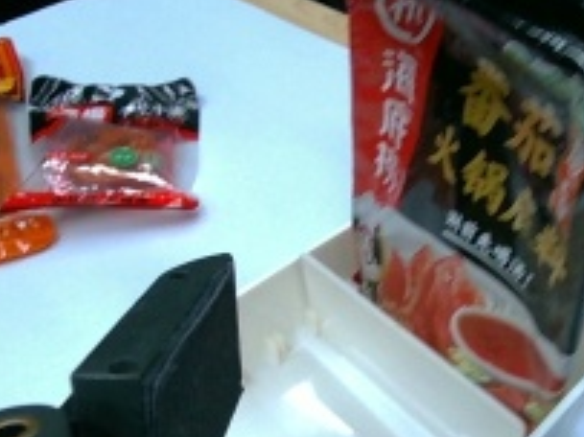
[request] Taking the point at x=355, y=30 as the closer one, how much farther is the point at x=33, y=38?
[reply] approximately 36.1 cm
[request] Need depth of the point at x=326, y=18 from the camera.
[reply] approximately 62.9 cm
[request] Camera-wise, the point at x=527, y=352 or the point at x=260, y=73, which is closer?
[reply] the point at x=527, y=352
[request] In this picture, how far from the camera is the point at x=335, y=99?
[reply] approximately 49.9 cm
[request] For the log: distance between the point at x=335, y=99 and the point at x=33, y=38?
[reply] approximately 29.2 cm
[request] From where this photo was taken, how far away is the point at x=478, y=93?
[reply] approximately 19.8 cm
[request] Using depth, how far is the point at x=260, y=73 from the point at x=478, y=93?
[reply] approximately 35.6 cm
